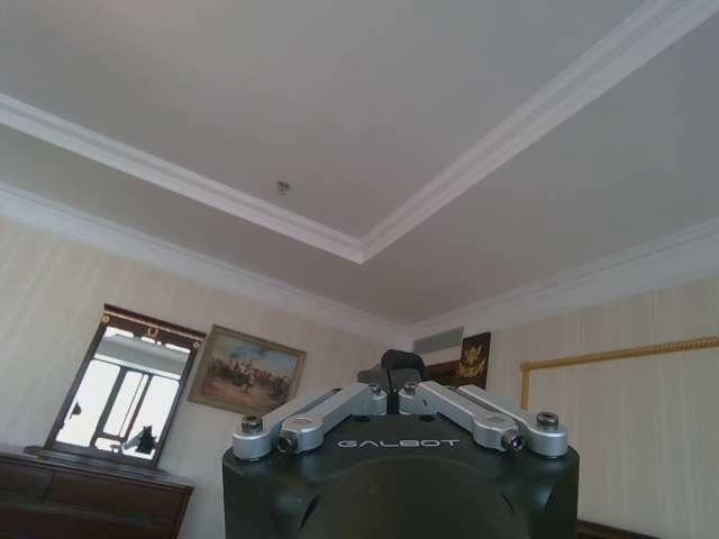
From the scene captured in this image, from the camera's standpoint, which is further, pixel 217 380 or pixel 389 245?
pixel 217 380

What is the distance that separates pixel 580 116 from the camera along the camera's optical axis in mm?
1604

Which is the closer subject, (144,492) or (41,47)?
(41,47)

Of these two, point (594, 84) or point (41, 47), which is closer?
point (594, 84)

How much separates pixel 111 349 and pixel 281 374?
126.1 centimetres

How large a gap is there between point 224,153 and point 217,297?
1.49 m

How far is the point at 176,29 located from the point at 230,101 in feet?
1.24

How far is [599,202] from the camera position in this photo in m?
2.02

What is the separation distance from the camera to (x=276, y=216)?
2.91 m

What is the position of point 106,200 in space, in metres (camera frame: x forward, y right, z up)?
(2.990, -1.742, 0.510)

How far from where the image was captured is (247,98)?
203.2 centimetres

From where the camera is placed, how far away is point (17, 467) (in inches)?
94.50

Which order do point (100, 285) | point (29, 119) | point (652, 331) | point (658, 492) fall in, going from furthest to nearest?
point (100, 285), point (29, 119), point (652, 331), point (658, 492)

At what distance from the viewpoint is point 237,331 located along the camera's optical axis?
11.720ft

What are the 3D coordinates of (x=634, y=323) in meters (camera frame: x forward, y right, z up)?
(2.180, 1.348, -0.241)

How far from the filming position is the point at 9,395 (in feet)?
9.34

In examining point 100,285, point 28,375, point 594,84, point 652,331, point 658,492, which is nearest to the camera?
point 594,84

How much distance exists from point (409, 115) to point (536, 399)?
1.75 metres

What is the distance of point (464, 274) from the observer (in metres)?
2.97

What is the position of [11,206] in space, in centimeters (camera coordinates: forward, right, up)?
(311.1, -248.7, 49.2)

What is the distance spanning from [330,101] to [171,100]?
81.4 cm

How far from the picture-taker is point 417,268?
3036 millimetres

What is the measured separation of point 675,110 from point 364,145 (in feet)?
4.14
